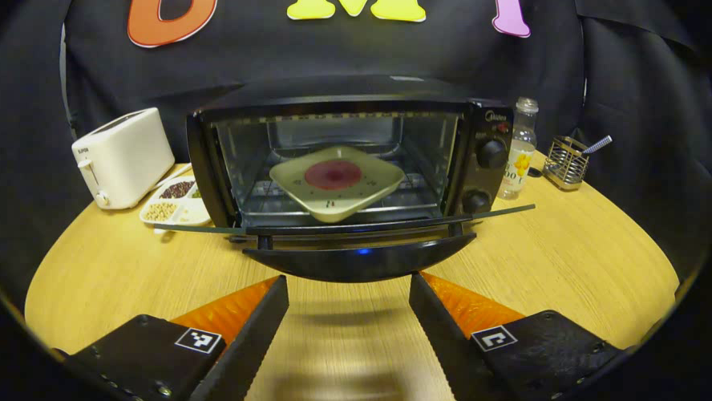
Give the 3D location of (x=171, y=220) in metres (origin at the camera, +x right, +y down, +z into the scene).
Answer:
(-0.264, 0.042, 0.300)

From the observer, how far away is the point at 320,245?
28.5cm

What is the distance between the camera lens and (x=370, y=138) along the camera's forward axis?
43.0 cm

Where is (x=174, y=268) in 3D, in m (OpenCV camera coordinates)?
(-0.219, 0.102, 0.246)

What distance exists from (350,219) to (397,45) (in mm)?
463

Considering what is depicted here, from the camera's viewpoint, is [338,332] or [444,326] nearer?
[444,326]

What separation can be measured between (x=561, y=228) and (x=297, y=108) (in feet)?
1.316

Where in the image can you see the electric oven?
(353, 175)

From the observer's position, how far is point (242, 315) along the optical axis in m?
0.099

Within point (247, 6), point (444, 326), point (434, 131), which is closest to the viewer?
point (444, 326)

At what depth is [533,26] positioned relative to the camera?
43.8 cm

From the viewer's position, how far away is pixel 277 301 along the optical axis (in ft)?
0.421

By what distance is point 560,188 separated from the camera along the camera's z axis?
38.7 centimetres

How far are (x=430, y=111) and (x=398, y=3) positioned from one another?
463 millimetres

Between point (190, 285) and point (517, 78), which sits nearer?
point (190, 285)

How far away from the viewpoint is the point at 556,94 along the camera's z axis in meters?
0.570

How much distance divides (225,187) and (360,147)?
0.773 ft

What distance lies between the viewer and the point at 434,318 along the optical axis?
0.350ft
